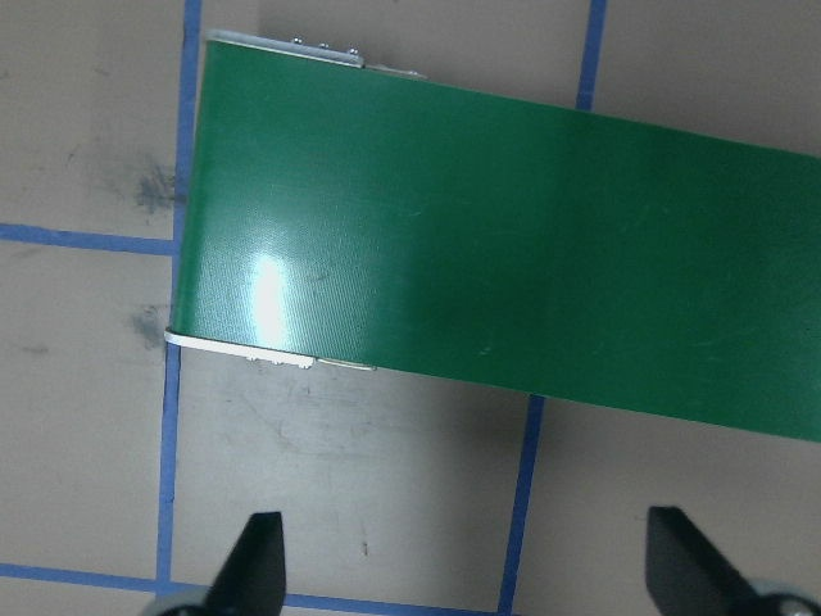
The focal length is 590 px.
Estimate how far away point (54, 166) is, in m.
0.369
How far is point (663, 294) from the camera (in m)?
0.321
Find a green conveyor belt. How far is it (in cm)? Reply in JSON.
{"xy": [389, 221], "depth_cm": 31.0}
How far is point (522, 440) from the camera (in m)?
0.401
